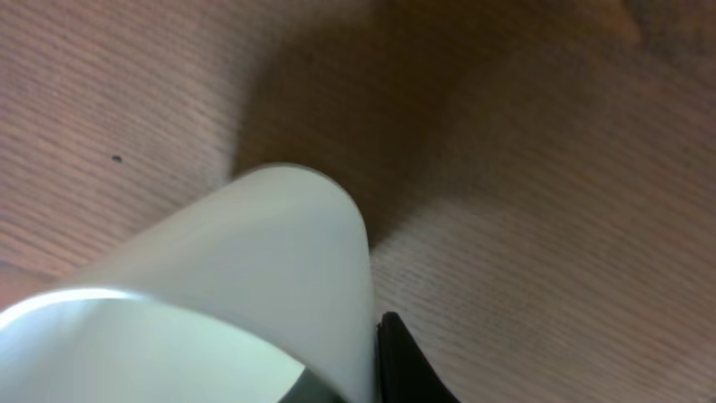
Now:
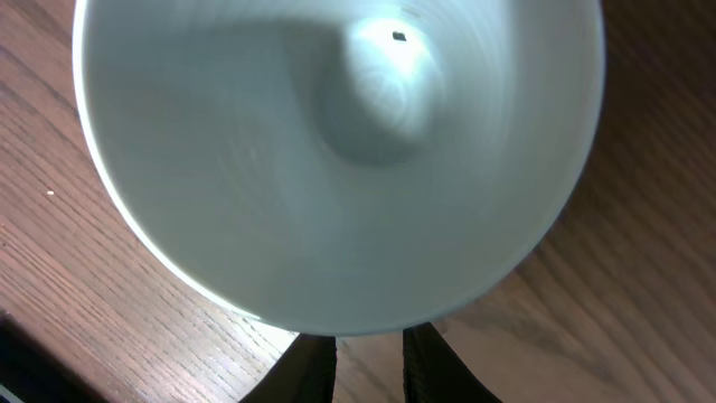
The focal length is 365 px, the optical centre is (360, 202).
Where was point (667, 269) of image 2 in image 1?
[471, 371]
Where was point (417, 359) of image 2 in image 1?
on the gripper
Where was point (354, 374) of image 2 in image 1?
out of view
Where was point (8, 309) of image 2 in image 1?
out of view
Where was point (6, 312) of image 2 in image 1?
out of view
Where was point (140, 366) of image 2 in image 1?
out of view
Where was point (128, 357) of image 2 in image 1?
out of view
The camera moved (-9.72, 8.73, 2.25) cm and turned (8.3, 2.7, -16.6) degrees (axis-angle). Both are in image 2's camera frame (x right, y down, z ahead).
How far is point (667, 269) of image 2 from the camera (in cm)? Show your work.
Match in image 1: (471, 371)
Lens distortion: small
Without the rotation = (471, 371) rotated by (-8.3, -2.7, 16.6) degrees = (397, 463)
Disparity in x = 397 - 667 = -270 px
Pixels from centre = 397 - 360 = 37 px
Depth = (focal length * move right - pixels from centre * move ahead) / disparity = (365 * (-9.72) - 37 * 2.25) / (-270) = (-3547.8 - 83.25) / (-270) = -3631.05 / (-270) = 13.4 cm
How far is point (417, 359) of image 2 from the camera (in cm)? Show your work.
Match in image 1: it moves with the camera, so can't triangulate
Depth by eye: about 7.1 cm
